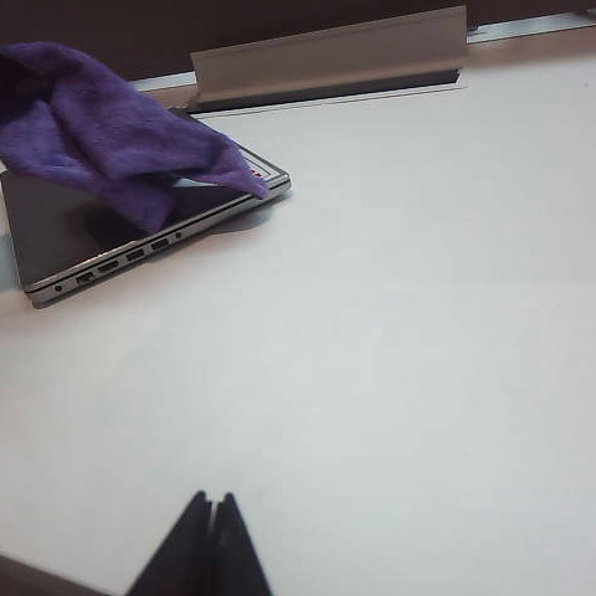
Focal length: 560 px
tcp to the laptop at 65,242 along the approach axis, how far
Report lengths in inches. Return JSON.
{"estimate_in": 13.9}
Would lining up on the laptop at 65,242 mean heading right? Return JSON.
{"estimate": false}
